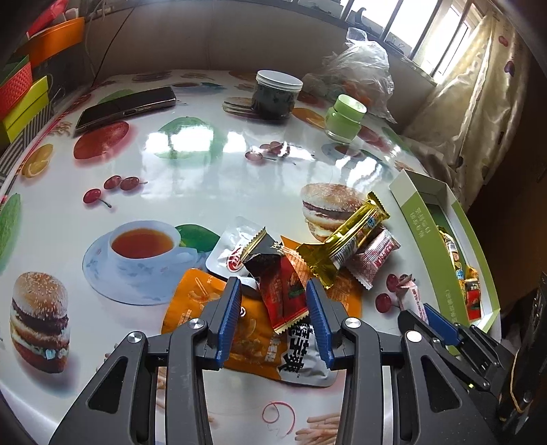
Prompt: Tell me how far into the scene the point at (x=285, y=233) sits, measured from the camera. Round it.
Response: 7 inches.

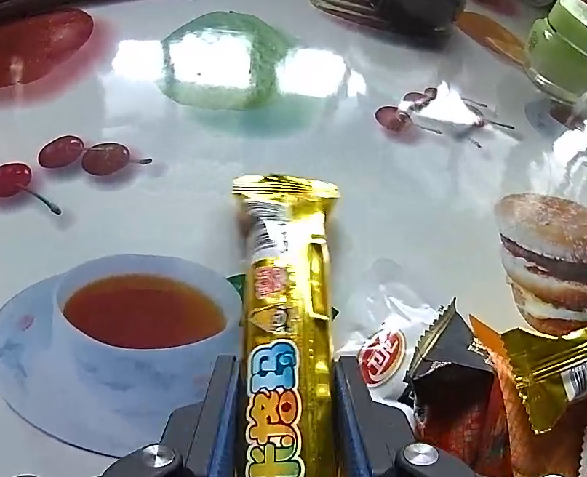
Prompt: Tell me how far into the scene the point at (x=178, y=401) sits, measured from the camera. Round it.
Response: 5 inches.

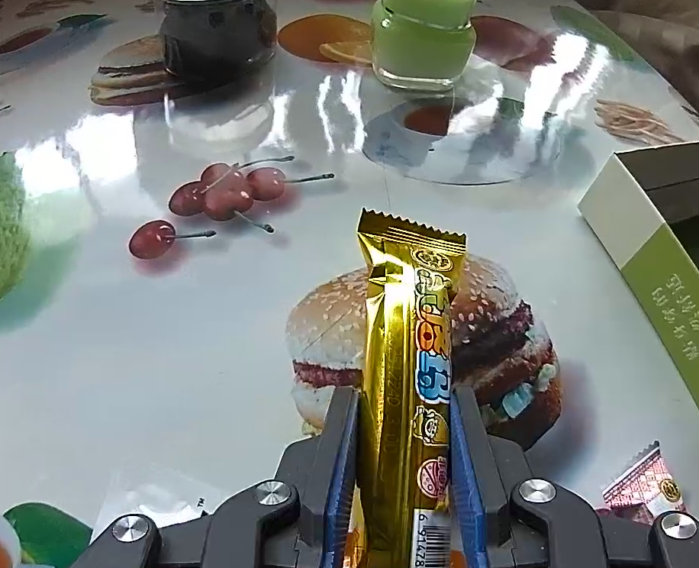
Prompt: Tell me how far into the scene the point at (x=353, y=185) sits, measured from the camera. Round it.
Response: 8 inches.

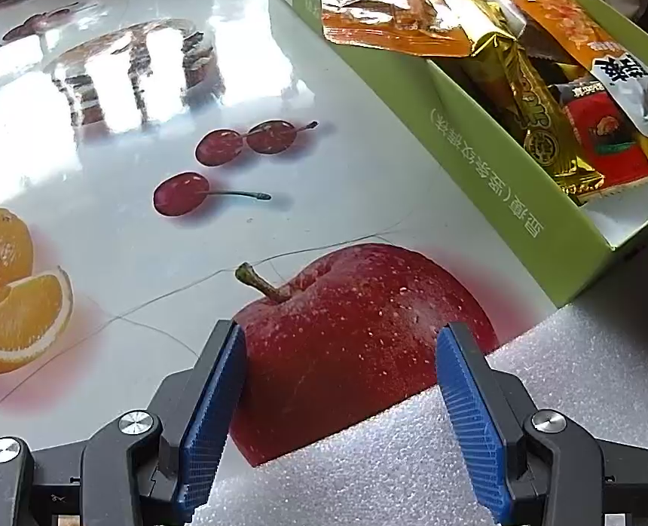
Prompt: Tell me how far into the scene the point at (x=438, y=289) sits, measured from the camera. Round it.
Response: 6 inches.

